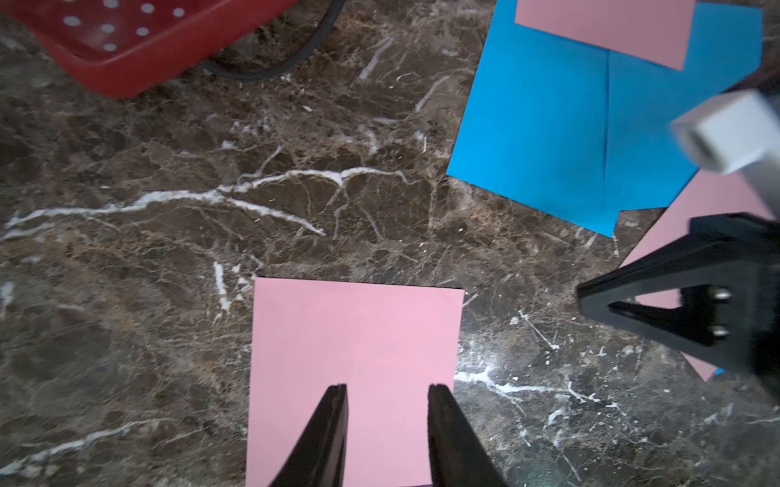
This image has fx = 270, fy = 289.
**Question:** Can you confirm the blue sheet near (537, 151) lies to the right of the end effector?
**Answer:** Yes.

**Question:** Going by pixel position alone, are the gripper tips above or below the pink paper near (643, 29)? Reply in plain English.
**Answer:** The gripper tips appear below the pink paper near (643, 29) in the image.

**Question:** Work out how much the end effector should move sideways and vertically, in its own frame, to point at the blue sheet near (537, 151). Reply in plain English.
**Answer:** The in-plane displacement from the gripper axis to the blue sheet near (537, 151) amounts to 14.5 centimetres right and 4.4 centimetres up.

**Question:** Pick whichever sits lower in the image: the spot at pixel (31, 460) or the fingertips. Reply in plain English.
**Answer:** In the image, the spot at pixel (31, 460) appears lower than the fingertips.

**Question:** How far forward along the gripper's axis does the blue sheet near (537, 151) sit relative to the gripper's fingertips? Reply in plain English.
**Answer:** To be level with the blue sheet near (537, 151), the gripper must still advance 20.9 centimetres.

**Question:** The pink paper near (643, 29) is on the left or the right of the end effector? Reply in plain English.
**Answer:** To grasp the pink paper near (643, 29), the jaws have to slide right.

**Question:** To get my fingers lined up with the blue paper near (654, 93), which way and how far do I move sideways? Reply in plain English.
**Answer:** The sideways correction needed to align the end effector with the blue paper near (654, 93) is 27.2 centimetres right.

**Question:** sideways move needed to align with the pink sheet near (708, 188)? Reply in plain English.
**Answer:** Laterally, the pink sheet near (708, 188) lies away from the gripper tips by 34.9 centimetres right.

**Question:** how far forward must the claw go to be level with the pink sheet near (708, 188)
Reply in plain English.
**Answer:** Along the gripper's pointing direction, the pink sheet near (708, 188) lies ahead of the fingertips by 22.7 centimetres.

